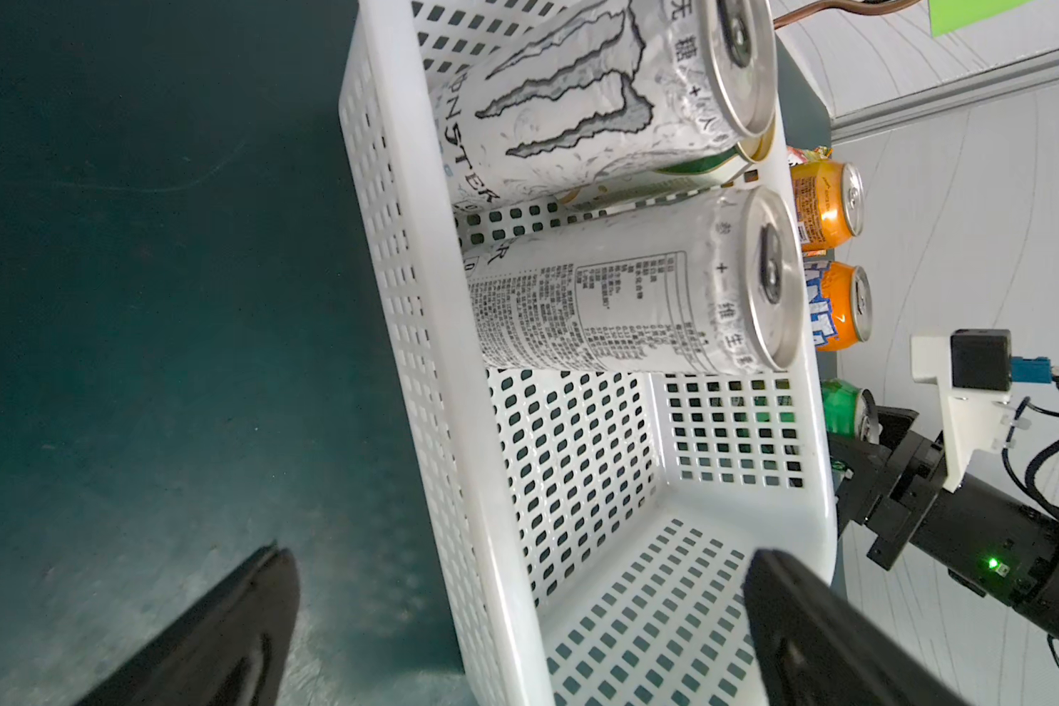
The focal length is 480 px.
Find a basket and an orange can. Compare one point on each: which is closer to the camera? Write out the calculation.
Basket: pixel (608, 487), depth ≈ 31.0 cm
Orange can: pixel (836, 282), depth ≈ 34.2 cm
Comparison: 31.0 < 34.2
Answer: basket
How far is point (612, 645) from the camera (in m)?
0.255
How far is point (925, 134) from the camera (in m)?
0.721
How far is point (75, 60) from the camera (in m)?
0.149
